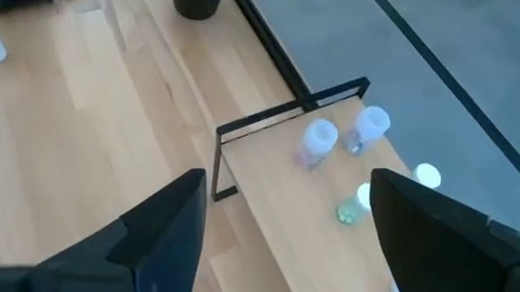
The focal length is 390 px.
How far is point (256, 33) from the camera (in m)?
0.726
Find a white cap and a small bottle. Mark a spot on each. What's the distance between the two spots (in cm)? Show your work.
White cap: at (425, 170), depth ≈ 39.4 cm
Small bottle: at (372, 121), depth ≈ 41.7 cm
Gap in the image plane ≈ 6.8 cm
Depth gap = 41.7 − 39.4 = 2.3 cm
Straight-line distance = √(gap in the image plane² + depth gap²) = √(6.8² + 2.3²) = 7.2 cm
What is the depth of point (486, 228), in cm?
7.2
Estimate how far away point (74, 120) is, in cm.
58.4
